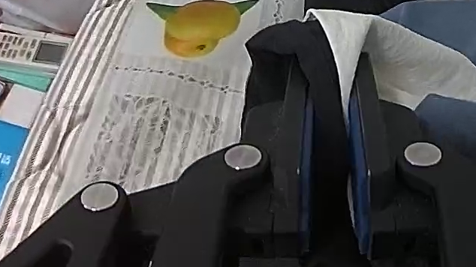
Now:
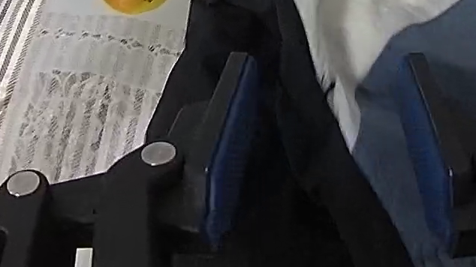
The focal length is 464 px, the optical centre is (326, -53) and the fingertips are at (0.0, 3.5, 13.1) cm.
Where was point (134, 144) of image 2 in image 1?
[189, 150]
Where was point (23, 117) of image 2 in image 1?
[101, 126]
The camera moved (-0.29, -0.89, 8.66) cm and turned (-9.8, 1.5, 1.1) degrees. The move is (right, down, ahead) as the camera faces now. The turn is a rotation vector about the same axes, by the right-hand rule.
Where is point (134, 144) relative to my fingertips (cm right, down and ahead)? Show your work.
Same point in image 1: (189, 150)
Lens distortion: large, but it mostly cancels out here
Corrected for the turn = (189, 150) rotated by (9.8, -1.5, -1.1) degrees = (187, 65)
Disparity in y = 65 − 144 = -79 px
Pixels from centre = 65 − (-53) = 118 px
Depth = (focal length × move down − pixels from centre × move ahead) ÷ disparity = (464 × (-0.89) − 118 × 8.66) ÷ (-79) = (-412.96 − 1021.88) ÷ (-79) = -1434.84 ÷ (-79) = 18.2 cm
Right of the camera ≈ -8.6 cm
Down from the camera ≈ 8.8 cm
Offset = (right, down, depth) − fingertips = (-8.6, 8.8, 18.2) − (0.0, 3.5, 13.1) = (-8.6, 5.3, 5.1) cm
Between the fingers? no
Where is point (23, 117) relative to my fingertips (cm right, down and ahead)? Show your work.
Same point in image 1: (101, 126)
Lens distortion: too large to triangulate
Depth ≈ 17.4 cm
Right of the camera ≈ -14.3 cm
Down from the camera ≈ 8.1 cm
Offset = (right, down, depth) − fingertips = (-14.3, 8.1, 17.4) − (0.0, 3.5, 13.1) = (-14.3, 4.6, 4.3) cm
Between the fingers? no
